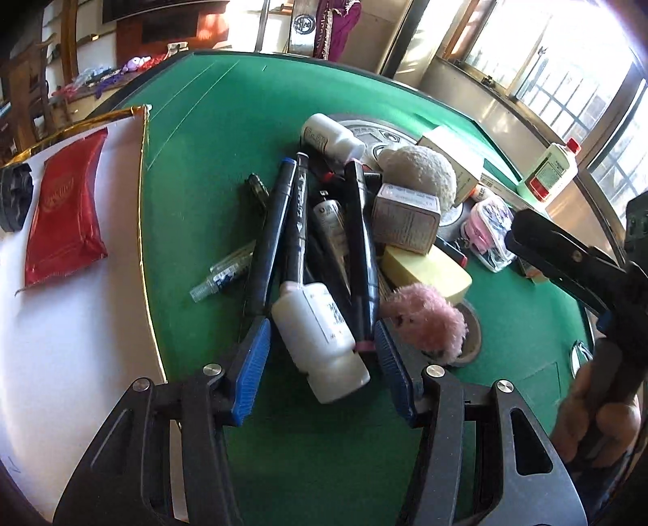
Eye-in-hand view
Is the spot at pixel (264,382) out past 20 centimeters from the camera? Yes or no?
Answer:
no
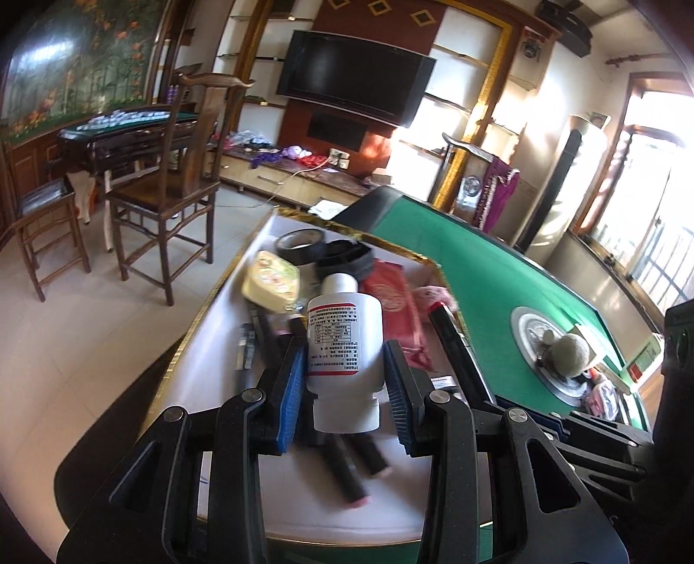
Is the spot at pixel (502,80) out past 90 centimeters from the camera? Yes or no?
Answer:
yes
